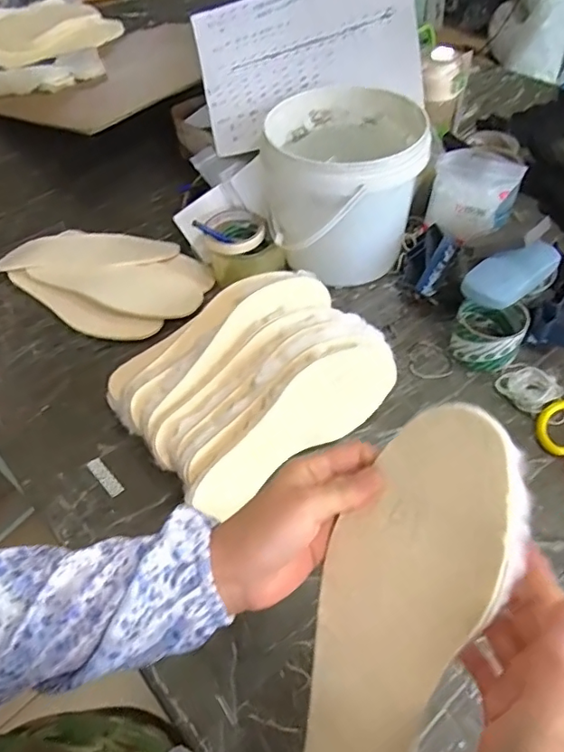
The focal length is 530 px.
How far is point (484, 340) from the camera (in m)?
0.64
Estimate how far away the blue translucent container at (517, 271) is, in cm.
66.1
